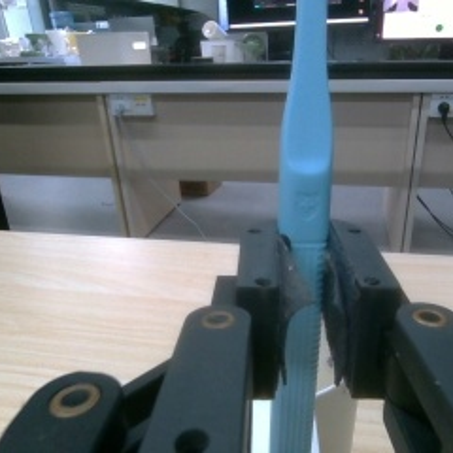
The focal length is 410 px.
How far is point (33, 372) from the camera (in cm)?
30.0
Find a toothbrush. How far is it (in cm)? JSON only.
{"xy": [306, 140], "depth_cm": 9.0}
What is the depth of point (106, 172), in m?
1.594
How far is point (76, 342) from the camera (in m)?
0.328
